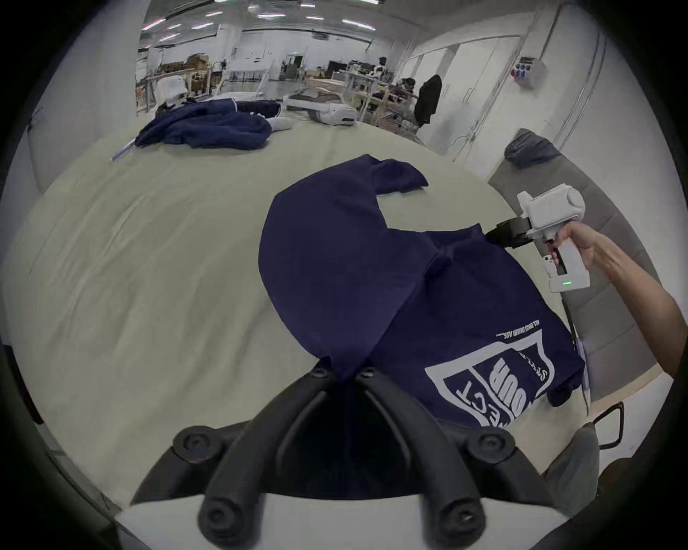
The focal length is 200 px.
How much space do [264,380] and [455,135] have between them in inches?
125.88

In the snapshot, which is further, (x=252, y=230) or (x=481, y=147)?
(x=481, y=147)

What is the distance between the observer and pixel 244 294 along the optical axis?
0.558 feet

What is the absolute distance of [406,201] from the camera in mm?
346

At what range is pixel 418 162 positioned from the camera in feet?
1.78

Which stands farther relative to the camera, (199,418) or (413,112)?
(413,112)

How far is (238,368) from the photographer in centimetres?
13.5

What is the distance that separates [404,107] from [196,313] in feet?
10.49

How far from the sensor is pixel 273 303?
17.2 centimetres

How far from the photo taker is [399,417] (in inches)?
2.38

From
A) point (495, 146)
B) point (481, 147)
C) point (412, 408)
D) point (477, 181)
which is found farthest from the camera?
point (481, 147)

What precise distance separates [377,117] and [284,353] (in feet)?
12.63

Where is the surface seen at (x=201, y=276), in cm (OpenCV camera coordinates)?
(-13.6, 0.0, 16.5)

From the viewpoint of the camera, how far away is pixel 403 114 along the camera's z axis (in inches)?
84.86

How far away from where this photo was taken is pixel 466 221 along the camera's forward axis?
0.39 m

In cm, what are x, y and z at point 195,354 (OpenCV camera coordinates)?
(-11.9, 6.3, 12.7)

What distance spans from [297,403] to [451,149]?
3.11m

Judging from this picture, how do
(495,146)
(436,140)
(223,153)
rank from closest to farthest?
(223,153) < (495,146) < (436,140)

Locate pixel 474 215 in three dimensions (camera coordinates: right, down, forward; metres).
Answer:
(0.331, -0.155, 0.439)

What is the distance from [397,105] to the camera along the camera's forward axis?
7.039 ft

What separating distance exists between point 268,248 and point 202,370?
128 mm

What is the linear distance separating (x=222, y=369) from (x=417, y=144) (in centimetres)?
100.6

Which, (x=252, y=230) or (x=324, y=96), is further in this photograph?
(x=324, y=96)
